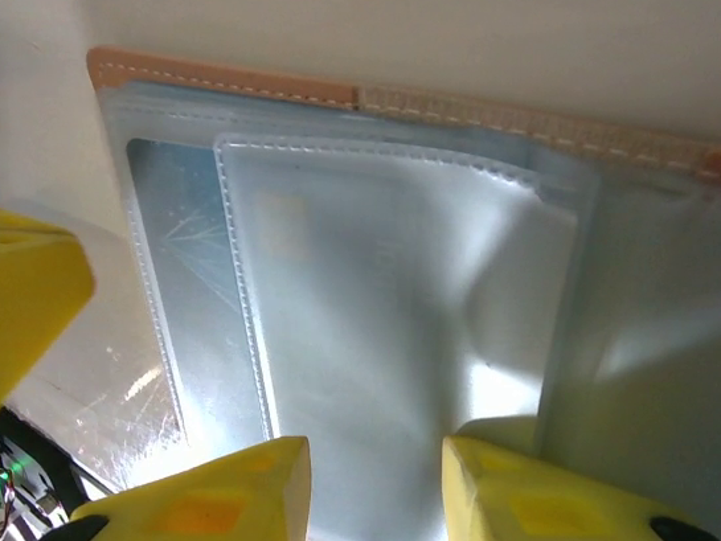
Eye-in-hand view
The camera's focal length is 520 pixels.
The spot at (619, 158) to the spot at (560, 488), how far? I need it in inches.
1.7 in
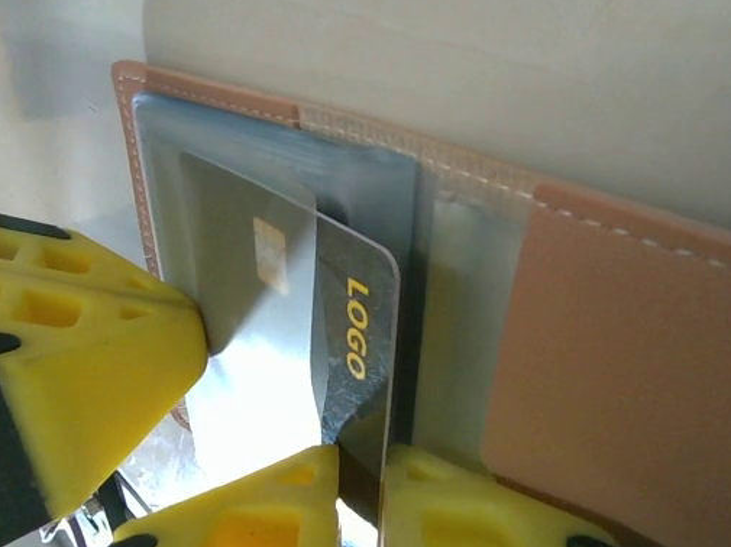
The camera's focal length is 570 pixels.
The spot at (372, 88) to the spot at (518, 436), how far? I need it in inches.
2.1 in
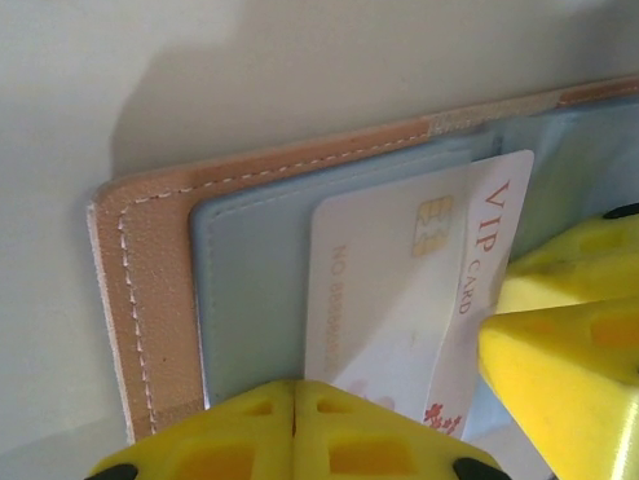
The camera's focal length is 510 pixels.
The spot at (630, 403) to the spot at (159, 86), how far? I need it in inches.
3.3 in
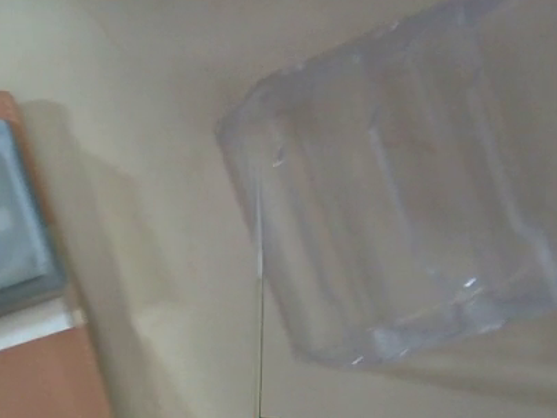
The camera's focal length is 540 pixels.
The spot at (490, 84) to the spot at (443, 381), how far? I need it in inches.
4.9 in
